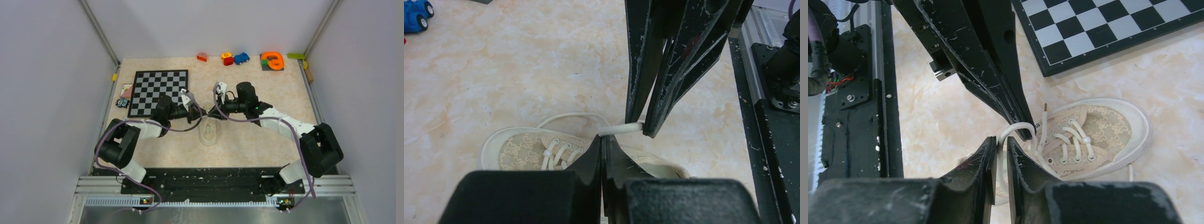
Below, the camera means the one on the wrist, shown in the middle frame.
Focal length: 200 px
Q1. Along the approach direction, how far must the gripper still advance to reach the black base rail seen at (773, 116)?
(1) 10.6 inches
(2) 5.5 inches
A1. (2) 5.5 inches

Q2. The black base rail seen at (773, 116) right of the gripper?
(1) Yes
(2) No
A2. (1) Yes

